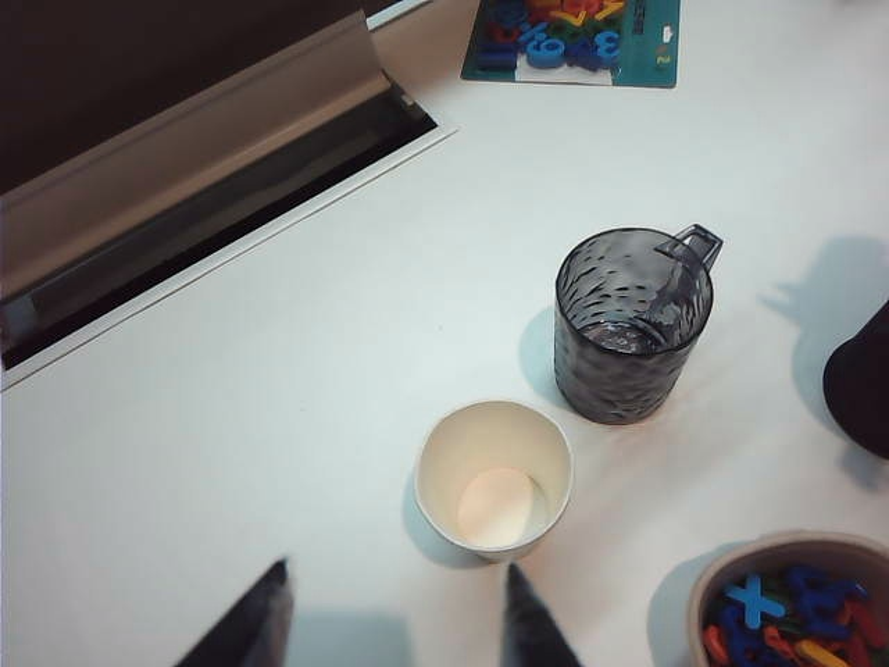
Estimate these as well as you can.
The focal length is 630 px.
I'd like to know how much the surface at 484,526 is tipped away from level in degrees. 4
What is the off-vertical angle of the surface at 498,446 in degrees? 6
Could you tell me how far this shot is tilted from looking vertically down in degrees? 30
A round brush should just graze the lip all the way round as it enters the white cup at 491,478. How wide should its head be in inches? 3
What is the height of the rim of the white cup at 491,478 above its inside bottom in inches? 3
